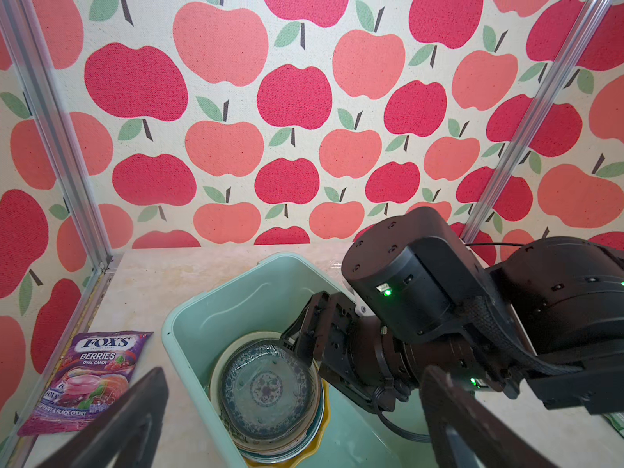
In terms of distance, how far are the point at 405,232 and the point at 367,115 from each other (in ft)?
2.057

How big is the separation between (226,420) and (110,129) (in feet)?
1.926

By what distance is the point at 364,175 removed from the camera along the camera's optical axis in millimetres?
796

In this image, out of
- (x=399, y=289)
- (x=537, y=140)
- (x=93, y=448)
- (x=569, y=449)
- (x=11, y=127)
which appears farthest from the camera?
(x=537, y=140)

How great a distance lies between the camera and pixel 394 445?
1.436 feet

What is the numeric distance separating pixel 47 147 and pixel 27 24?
0.195 metres

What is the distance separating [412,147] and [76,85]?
81.9 cm

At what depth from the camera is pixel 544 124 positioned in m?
0.802

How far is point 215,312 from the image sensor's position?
0.407m

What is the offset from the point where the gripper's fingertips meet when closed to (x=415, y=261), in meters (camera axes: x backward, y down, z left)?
(-0.056, -0.035, -0.064)

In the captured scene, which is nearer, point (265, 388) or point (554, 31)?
point (265, 388)

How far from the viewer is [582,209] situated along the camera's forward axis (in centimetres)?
72.8

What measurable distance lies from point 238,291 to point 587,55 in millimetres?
1004

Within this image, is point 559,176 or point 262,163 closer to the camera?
point 262,163

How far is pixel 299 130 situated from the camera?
669 mm

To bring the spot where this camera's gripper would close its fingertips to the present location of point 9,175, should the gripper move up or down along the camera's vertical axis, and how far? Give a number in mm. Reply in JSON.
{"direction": "up", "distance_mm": 140}

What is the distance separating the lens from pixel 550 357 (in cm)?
14.8

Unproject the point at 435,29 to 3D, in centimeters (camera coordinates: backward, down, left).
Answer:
(-63.9, -45.8, -29.4)

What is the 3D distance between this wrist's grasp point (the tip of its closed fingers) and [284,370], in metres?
0.411

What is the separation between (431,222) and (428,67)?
69.3 cm

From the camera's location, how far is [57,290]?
0.519 meters

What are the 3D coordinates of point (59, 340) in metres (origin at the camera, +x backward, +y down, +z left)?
(-0.518, 0.210, 0.531)

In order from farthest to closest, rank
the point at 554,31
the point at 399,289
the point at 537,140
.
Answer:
1. the point at 537,140
2. the point at 554,31
3. the point at 399,289

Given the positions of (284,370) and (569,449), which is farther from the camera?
(569,449)

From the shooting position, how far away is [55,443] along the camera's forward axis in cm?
36.6

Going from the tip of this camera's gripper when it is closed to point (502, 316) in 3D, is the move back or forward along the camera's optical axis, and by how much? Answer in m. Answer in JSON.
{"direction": "forward", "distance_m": 0.059}

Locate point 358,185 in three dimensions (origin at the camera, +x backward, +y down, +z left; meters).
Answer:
(-0.808, -0.140, -0.137)
